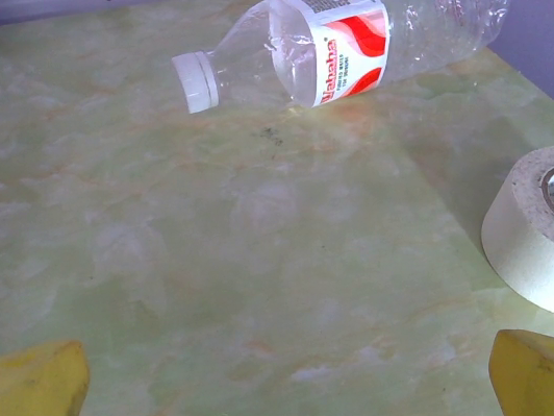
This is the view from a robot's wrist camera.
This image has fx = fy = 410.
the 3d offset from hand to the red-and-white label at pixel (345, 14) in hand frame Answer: 3.4 cm right; 7.0 cm up; 17.4 cm forward.
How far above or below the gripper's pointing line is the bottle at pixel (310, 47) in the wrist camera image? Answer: 5.4 cm up.
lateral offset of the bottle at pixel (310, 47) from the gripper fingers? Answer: 1.5 cm right.
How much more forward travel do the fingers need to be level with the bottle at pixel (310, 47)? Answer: ~16.4 cm.
